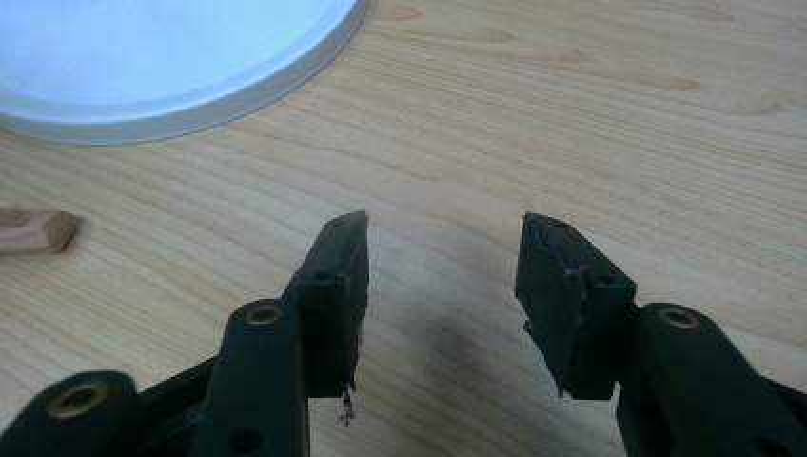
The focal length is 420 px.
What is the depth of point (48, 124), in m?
0.163
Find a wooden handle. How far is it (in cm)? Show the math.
Position in the image: (35, 231)
Edges: (40, 210), (40, 252)
Size in pixels = 252 - 210 = 42 px
True size: about 1.4 cm
Depth = focal length * true size / size in pixels = 420 * 1.4 / 42 = 14.0 cm
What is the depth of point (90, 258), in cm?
14.4
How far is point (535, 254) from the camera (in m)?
0.091
